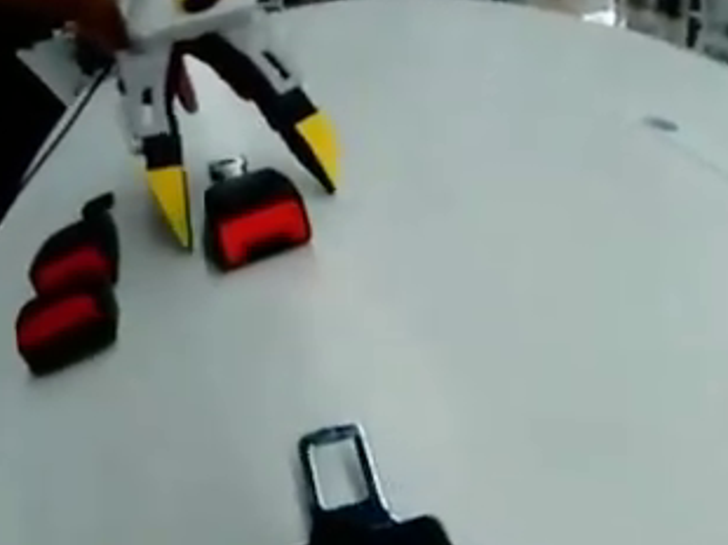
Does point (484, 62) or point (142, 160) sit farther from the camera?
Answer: point (484, 62)
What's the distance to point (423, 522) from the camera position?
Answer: around 104 mm
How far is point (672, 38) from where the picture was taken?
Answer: around 3825 mm
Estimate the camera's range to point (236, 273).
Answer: around 250 mm
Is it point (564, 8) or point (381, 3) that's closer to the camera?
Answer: point (381, 3)
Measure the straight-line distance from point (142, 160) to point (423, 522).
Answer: around 431 mm
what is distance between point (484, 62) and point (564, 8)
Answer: around 5561 mm
